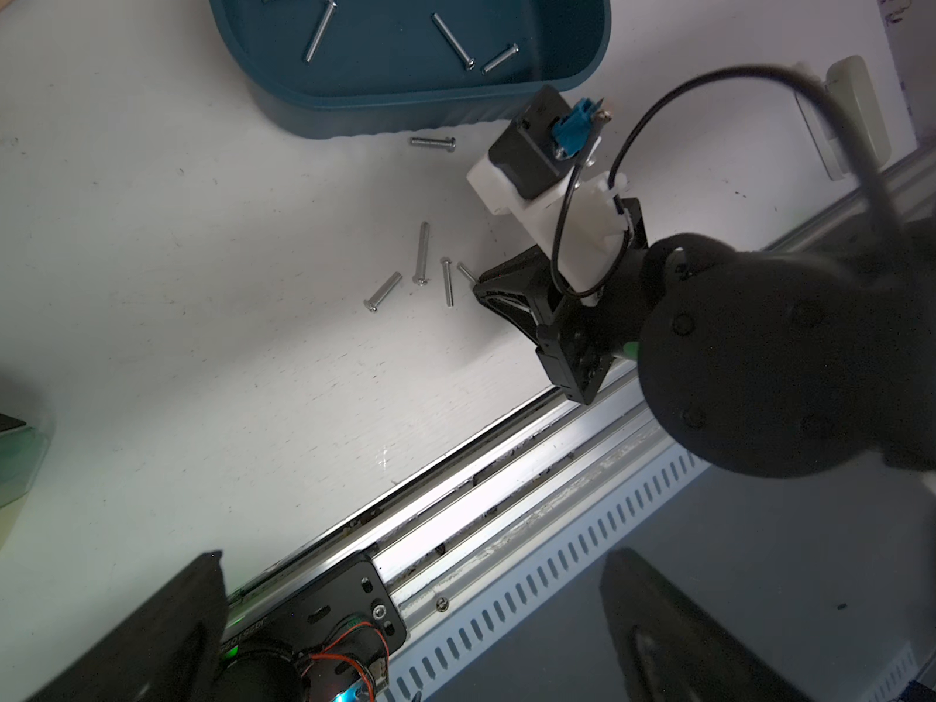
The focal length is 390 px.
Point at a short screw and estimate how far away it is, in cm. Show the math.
Location: (424, 142)
Edge pixels: (410, 144), (455, 145)
Apparent size = sqrt((455 - 410)^2 + (145 - 144)^2) = 45 px
Physical size: about 3.4 cm
Distance from the camera = focal length * physical size / apparent size = 390 * 3.4 / 45 = 29.5 cm
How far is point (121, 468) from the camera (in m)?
0.241
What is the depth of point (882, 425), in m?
0.104
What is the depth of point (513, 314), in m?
0.282
